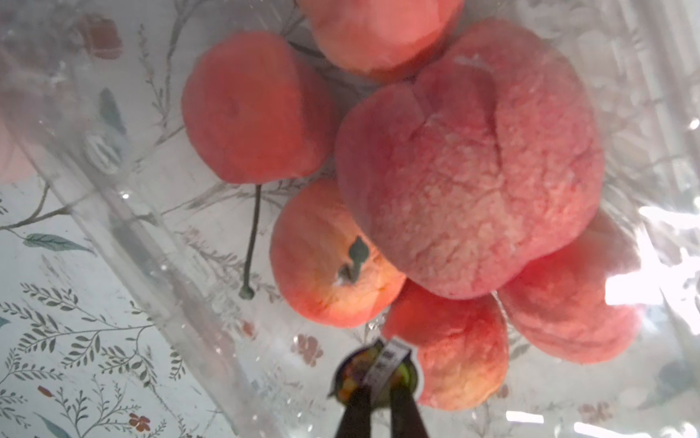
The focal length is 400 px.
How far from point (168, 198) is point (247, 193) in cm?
3.9

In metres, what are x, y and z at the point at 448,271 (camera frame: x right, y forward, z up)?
(0.023, 0.093, -0.011)

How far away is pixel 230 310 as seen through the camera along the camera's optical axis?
199 mm

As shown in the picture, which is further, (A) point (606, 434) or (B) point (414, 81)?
(A) point (606, 434)

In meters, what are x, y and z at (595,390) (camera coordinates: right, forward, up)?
(0.103, 0.165, -0.066)

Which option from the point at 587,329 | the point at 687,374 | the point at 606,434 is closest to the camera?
the point at 587,329

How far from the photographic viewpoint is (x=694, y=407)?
0.16 metres

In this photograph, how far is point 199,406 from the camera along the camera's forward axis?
234mm

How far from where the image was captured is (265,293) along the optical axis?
0.19 metres

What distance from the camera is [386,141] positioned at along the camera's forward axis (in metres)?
0.09

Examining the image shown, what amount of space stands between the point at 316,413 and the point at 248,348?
4.7cm

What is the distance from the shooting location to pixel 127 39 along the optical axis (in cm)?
15.3

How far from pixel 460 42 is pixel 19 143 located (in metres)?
0.20

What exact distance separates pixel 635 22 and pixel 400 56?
0.08m

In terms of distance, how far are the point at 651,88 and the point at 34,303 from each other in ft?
0.99

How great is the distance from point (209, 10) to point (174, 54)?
23 millimetres

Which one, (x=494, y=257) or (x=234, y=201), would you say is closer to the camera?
(x=494, y=257)

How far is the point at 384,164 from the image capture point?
0.09 metres

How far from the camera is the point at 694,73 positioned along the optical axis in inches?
4.36

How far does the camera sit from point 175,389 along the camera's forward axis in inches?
9.18

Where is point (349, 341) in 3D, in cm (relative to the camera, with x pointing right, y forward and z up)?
(0.1, 18.8, -5.1)

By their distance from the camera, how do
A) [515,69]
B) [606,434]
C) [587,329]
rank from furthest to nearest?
1. [606,434]
2. [587,329]
3. [515,69]

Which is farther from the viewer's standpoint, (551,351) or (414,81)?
(551,351)
